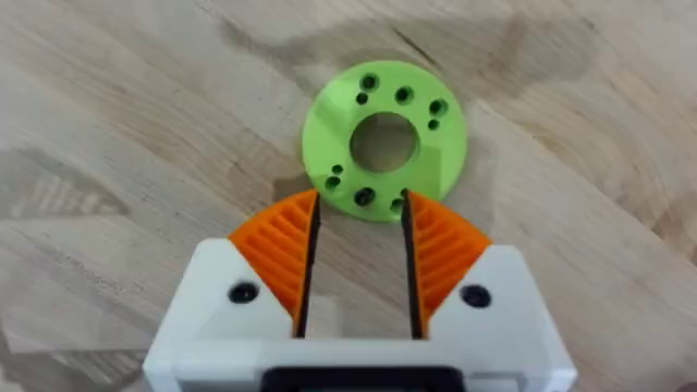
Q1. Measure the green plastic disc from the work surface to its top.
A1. 2.2 cm

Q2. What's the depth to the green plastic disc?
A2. 21.6 cm

